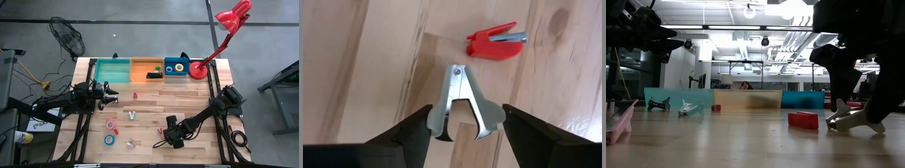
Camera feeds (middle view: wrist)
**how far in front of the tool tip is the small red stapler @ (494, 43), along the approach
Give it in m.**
0.017m

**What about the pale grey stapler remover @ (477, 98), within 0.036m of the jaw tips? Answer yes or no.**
yes

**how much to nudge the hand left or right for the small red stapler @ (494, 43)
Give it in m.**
right: 0.019m

